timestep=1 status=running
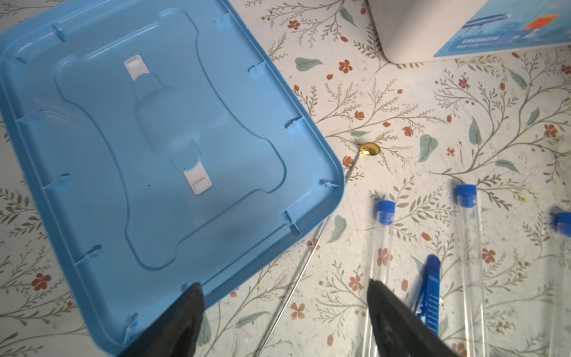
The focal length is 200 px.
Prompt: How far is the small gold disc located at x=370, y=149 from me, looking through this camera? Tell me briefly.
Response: Roughly 20.6cm from the viewpoint.

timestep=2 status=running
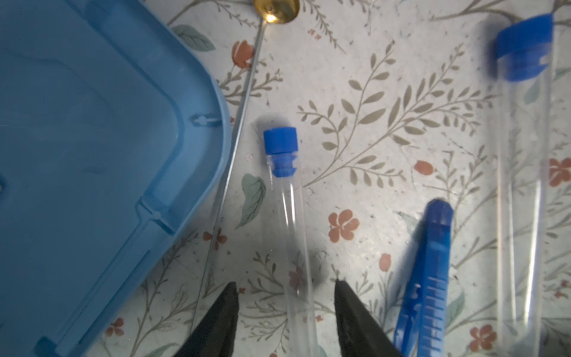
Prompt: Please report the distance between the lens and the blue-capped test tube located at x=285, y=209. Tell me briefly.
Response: That's 10.5cm.

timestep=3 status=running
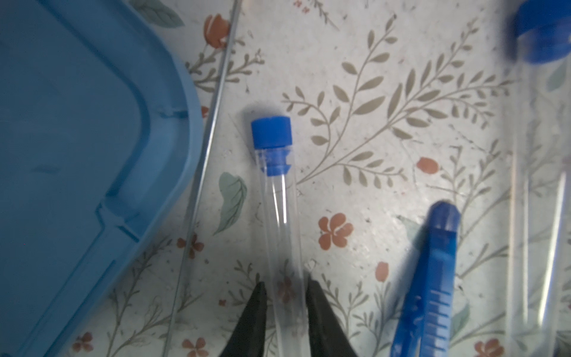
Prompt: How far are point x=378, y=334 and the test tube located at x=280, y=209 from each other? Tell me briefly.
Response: 7.7cm

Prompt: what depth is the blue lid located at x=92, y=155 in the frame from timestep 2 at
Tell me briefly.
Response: It's roughly 10.0cm from the lens.

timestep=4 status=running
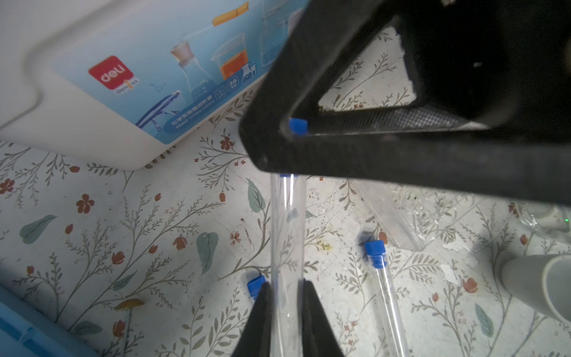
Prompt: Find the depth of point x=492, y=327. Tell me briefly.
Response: Close to 16.5cm.

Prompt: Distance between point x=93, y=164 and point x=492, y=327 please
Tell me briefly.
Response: approx 38.5cm

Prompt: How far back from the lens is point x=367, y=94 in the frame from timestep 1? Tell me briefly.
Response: That's 23.0cm.

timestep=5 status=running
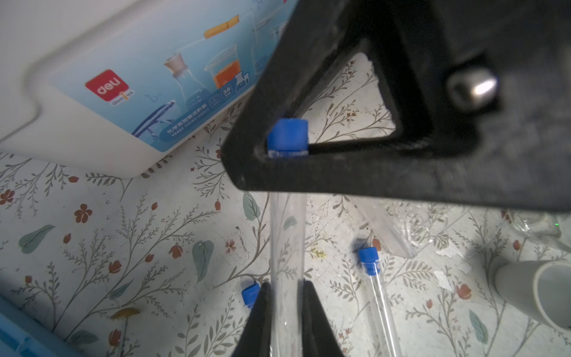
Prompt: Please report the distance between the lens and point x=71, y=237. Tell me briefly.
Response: Around 18.7cm.

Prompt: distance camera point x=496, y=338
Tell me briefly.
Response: Approximately 16.5cm.

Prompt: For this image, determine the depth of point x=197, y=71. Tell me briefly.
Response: Approximately 14.7cm.

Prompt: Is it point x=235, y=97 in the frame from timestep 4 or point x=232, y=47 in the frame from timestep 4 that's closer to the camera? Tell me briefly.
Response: It's point x=232, y=47 in the frame from timestep 4.

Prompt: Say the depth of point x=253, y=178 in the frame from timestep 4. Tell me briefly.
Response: That's 19.4cm.

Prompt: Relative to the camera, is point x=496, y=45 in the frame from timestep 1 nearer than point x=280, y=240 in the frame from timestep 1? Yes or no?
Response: no

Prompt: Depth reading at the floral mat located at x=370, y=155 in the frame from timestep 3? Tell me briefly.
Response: It's roughly 8.7cm from the lens.

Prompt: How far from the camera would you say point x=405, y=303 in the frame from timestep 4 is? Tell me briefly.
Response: Roughly 17.0cm from the viewpoint.

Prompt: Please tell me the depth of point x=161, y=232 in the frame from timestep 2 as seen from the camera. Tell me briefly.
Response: Somewhere near 10.3cm.

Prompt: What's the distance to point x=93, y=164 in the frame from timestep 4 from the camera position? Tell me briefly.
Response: It's about 19.8cm away.

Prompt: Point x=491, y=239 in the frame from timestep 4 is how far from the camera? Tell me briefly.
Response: 18.1cm from the camera.

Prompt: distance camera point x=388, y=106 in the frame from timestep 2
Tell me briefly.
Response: Somewhere near 9.6cm.

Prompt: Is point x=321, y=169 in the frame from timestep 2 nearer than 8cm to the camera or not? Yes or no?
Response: no

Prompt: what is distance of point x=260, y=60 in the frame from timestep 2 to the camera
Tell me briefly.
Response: Looks like 9.6cm.

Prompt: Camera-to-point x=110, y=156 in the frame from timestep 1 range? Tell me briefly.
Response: Somewhere near 19.5cm.

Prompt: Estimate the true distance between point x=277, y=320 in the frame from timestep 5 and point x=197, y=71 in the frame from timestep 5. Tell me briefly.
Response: 15.5cm

